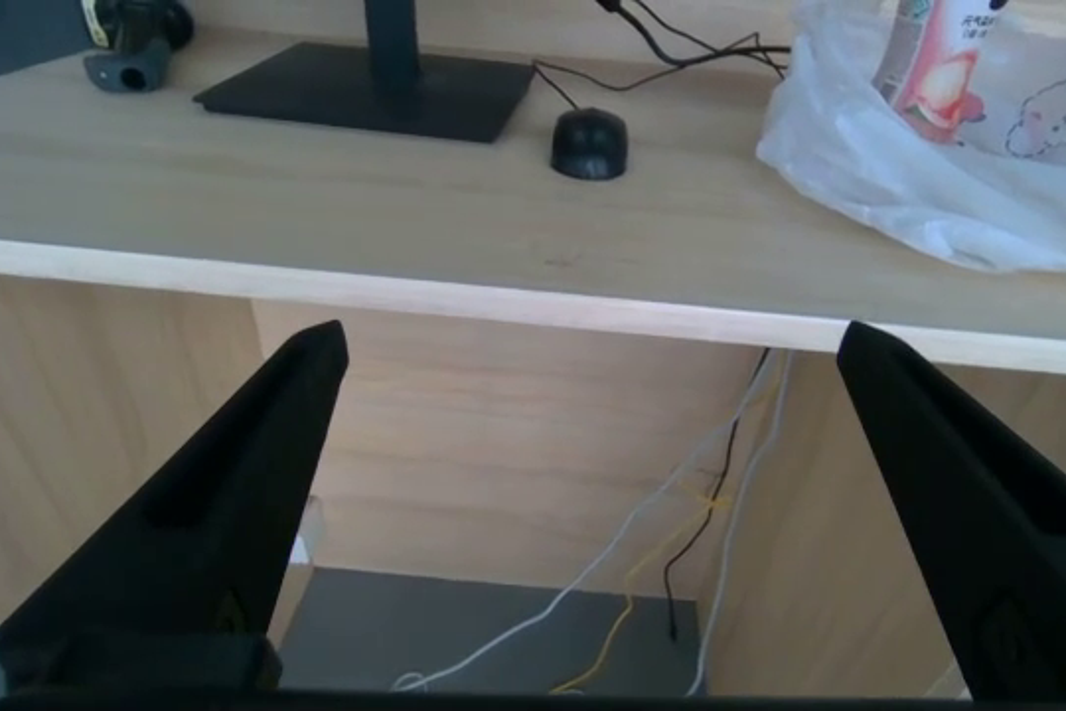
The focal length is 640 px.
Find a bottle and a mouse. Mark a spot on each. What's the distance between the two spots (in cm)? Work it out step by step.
Bottle: pixel (942, 28), depth ≈ 38.8 cm
Mouse: pixel (593, 137), depth ≈ 40.6 cm
Offset in the image plane ≈ 22.2 cm
Depth offset = 40.6 − 38.8 = 1.8 cm
Distance = √(offset in the image plane² + depth offset²) = √(22.2² + 1.8²) = 22.3 cm
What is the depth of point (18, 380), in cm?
51.9
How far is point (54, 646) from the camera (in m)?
0.063
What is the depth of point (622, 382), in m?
0.896
